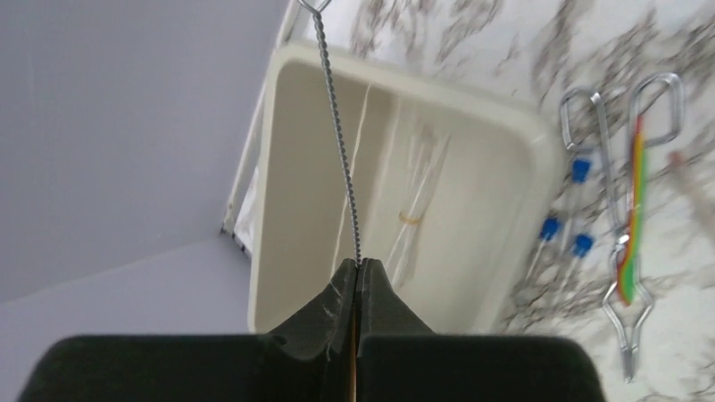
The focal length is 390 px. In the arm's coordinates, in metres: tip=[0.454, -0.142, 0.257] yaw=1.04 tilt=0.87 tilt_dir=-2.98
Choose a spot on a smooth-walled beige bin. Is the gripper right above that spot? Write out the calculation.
Smooth-walled beige bin: pixel (502, 171)
Where the gripper would land: (535, 188)
Offset right in the picture ≈ -0.030 m
Offset up in the picture ≈ 0.013 m
Picture right, in the arm's axes = (cos(yaw), sin(yaw)) = (cos(1.04), sin(1.04)) = (0.506, 0.862)
Picture up, in the arm's axes = (-sin(yaw), cos(yaw)) = (-0.862, 0.506)
Move = offset right · picture right + offset up · picture up = -0.030 · (0.506, 0.862) + 0.013 · (-0.862, 0.506) = (-0.026, -0.019) m
New position = tip + move = (0.454, -0.142) + (-0.026, -0.019) = (0.428, -0.161) m
Distance to move = √((-0.026)² + (-0.019)²) = 0.032 m
Lined up (within 0.02 m)? 0.032 ≥ 0.02, so no
